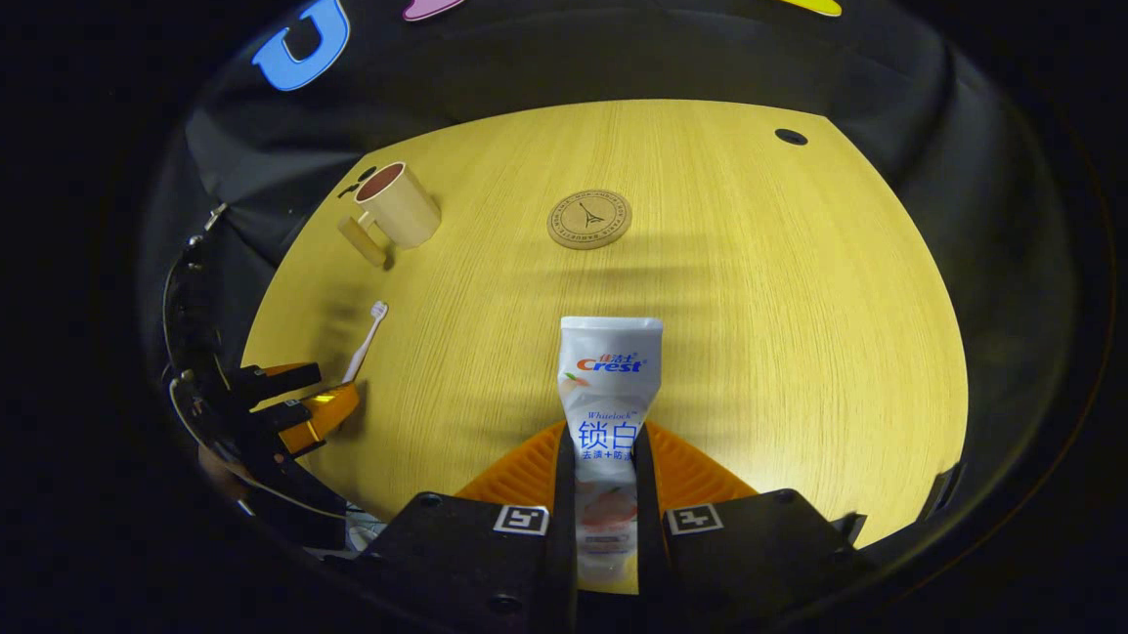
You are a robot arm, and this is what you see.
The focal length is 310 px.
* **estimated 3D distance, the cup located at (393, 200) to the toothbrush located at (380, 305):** 14 cm
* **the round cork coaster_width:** 9 cm
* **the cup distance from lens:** 29 cm
